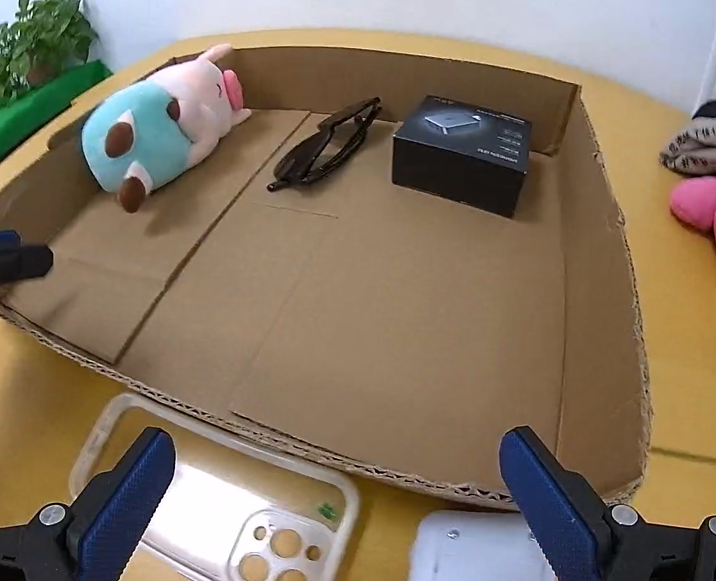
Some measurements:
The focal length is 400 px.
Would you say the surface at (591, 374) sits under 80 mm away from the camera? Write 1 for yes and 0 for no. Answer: 0
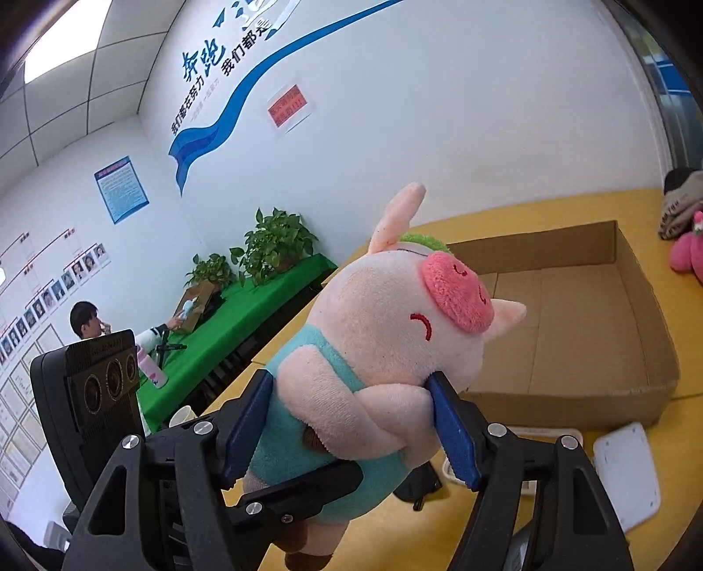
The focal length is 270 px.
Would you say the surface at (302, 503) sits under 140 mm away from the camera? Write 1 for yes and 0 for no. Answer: 1
